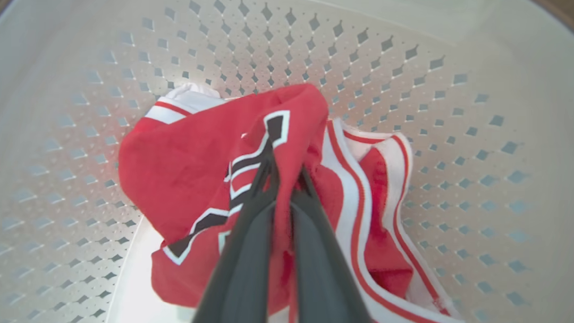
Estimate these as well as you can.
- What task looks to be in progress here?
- It looks like fabric items are being picked out of or placed into a basket.
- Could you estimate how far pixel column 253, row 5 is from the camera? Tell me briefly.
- Pixel column 253, row 5 sits about 0.123 meters away.
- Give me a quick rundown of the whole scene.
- The view looks down into a pale basket with rows of small holes in its sides. Red and white fabric, some with stripes and black markings, is bunched up inside. Dark gripper fingers reach in from the bottom of the frame, blurry and close to the camera.
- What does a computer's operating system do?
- It manages the hardware and lets other programs run on it.
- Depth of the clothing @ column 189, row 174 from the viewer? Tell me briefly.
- I'd estimate 0.138 meters.
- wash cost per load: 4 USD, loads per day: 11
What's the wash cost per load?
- 4 USD
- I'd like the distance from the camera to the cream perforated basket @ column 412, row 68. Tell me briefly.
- The depth is 0.134 meters.
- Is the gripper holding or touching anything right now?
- Yes, its fingers appear to be pinching a piece of red fabric with black and white markings.
